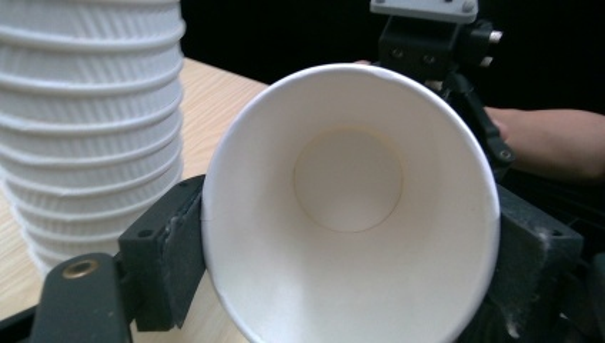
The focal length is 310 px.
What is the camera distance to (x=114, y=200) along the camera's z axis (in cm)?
13.7

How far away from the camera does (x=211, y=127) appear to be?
1.306ft

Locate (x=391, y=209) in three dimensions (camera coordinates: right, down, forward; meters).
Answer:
(0.036, 0.015, 0.126)

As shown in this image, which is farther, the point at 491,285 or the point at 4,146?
the point at 4,146

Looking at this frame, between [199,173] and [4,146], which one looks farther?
[199,173]

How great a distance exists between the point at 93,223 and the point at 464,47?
0.740 feet

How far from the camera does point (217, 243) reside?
0.086 meters

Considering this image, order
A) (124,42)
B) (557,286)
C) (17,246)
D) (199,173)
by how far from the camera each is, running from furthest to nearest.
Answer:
1. (199,173)
2. (17,246)
3. (124,42)
4. (557,286)

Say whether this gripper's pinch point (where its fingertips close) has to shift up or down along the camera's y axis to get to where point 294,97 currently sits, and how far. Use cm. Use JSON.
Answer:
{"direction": "up", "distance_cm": 2.7}

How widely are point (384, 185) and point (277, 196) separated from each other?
0.142 feet

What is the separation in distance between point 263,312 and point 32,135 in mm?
104

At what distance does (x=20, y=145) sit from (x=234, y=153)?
0.297 feet

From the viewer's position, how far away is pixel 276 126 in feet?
0.298

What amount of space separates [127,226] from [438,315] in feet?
0.455

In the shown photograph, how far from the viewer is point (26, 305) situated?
18.4 cm

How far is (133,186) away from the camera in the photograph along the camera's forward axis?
13.8 centimetres

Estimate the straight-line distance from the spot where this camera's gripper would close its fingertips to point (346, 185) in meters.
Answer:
0.016

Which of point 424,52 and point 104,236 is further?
point 424,52

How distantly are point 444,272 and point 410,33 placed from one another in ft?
0.515

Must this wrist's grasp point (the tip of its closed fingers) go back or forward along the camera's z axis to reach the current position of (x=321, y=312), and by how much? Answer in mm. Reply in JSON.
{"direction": "back", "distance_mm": 22}

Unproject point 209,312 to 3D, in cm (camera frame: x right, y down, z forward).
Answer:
(-6.3, 9.4, 20.7)

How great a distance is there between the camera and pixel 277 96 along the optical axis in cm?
7.9

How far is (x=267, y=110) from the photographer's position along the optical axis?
0.269 feet

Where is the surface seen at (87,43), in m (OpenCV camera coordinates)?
(-0.070, -0.041, 0.099)

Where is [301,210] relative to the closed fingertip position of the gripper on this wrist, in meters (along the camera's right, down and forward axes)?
(-0.010, 0.009, 0.019)

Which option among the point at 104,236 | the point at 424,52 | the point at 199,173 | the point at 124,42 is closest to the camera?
the point at 124,42

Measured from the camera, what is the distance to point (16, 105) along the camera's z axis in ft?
0.346
